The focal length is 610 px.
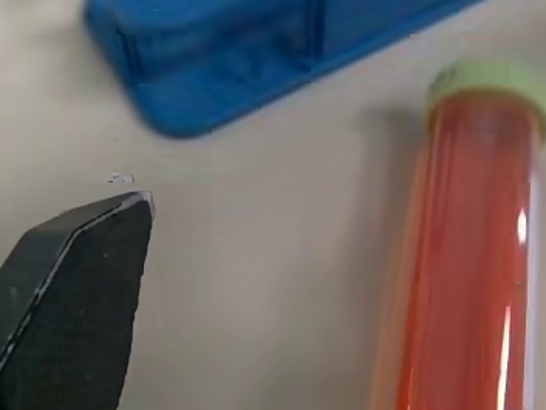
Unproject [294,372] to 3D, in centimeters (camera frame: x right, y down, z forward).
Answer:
(0.5, 3.8, 14.3)

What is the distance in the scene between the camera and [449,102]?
16.3 centimetres

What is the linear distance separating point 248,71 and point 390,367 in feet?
0.34

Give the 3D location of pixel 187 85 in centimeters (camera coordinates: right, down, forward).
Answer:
(-2.7, -3.8, 19.5)

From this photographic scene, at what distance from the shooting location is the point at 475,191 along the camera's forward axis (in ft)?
0.48

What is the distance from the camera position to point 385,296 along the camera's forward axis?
0.15m

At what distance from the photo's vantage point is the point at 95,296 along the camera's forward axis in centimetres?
8.0

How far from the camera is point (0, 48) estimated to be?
20.6cm

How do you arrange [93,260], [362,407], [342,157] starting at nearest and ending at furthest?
[93,260] → [362,407] → [342,157]

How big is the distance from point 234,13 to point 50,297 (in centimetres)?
12.0

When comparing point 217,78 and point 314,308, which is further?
point 217,78

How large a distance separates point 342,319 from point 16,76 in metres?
0.13

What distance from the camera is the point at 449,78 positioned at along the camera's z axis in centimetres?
16.5

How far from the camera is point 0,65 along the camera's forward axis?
0.20 metres

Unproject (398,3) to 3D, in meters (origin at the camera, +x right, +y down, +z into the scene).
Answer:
(0.042, -0.068, 0.199)

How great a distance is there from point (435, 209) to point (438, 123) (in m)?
0.03

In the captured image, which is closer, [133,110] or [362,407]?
[362,407]

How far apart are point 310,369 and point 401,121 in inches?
3.25

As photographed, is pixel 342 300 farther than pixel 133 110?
No

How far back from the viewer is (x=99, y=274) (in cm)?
8.2

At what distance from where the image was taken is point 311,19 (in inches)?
7.35

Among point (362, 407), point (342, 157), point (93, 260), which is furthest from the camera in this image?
point (342, 157)

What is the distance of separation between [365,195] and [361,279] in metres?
0.03
